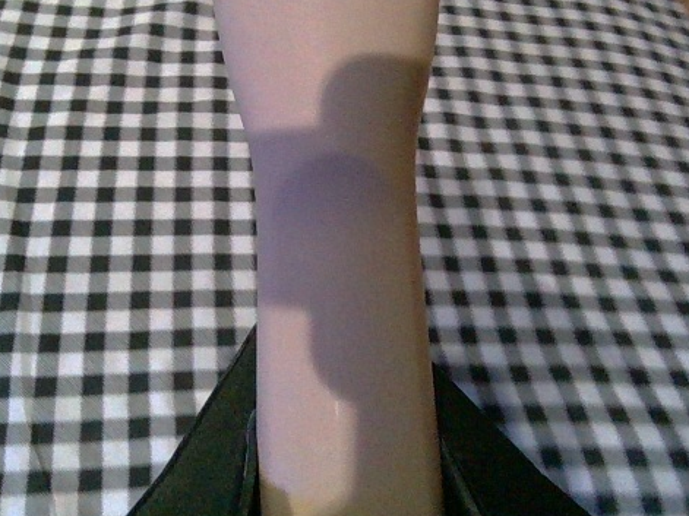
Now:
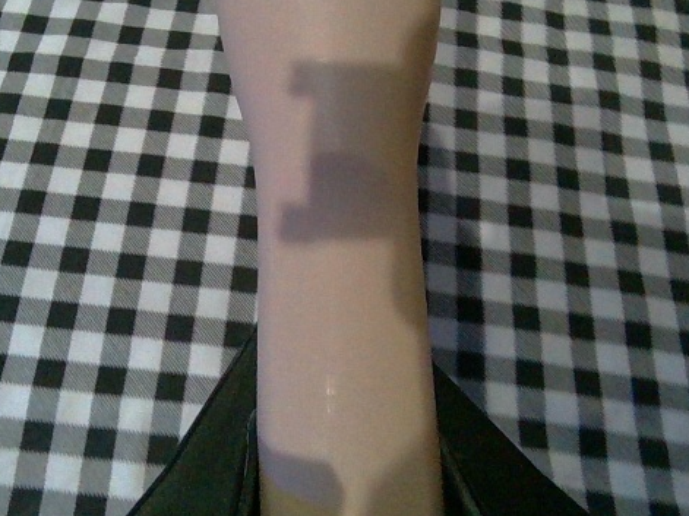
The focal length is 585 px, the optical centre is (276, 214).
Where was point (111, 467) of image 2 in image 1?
[150, 396]
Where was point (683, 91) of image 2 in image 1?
[496, 107]
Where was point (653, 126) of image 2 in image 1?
[479, 132]
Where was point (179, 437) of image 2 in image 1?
[194, 370]
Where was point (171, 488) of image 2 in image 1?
on the gripper
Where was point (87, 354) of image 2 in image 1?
[120, 325]
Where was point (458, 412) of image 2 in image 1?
on the gripper
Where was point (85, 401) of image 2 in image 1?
[124, 356]
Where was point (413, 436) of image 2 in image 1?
on the gripper
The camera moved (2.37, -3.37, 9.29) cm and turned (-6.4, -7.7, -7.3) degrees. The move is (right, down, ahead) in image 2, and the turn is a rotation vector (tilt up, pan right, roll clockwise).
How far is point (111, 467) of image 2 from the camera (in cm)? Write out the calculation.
Match in image 1: (150, 396)
Lens distortion: small
With the camera's turn undone = (150, 396) rotated by (6.4, 7.7, 7.3) degrees = (216, 312)
Disparity in y = 312 - 467 = -155 px
Pixels from centre = 312 - 214 = 98 px
Depth = (focal length * move down - pixels from centre * move ahead) / disparity = (585 * (-3.37) - 98 * 9.29) / (-155) = (-1971.45 - 910.42) / (-155) = -2881.87 / (-155) = 18.6 cm
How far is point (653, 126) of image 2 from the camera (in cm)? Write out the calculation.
Match in image 1: (479, 132)
Lens distortion: small
With the camera's turn undone = (479, 132) rotated by (6.4, 7.7, 7.3) degrees = (591, 91)
Disparity in x = 591 - 653 = -62 px
Pixels from centre = 591 - 276 = 315 px
Depth = (focal length * move right - pixels from centre * move ahead) / disparity = (585 * 2.37 - 315 * 9.29) / (-62) = (1386.45 - 2926.35) / (-62) = -1539.9 / (-62) = 24.8 cm
